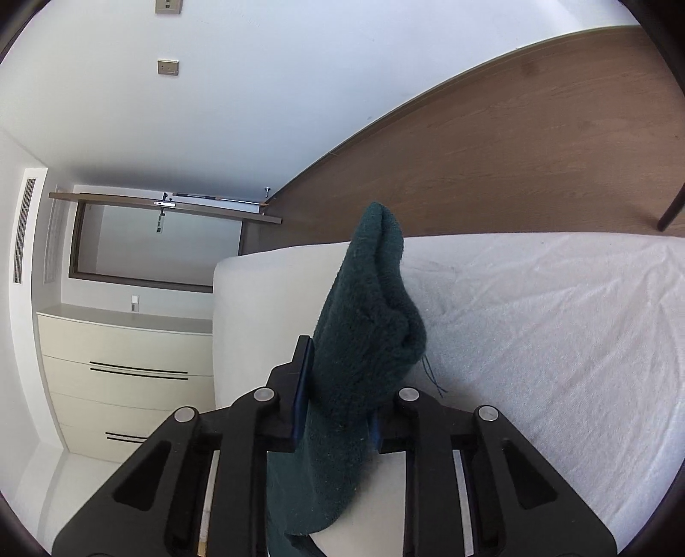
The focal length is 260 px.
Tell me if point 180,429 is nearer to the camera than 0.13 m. Yes.
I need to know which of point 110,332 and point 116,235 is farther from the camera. Point 116,235 is farther.
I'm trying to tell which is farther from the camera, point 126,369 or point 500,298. I think point 126,369.
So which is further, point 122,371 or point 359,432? That's point 122,371.
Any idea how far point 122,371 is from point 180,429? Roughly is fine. The distance is about 2.9 m.
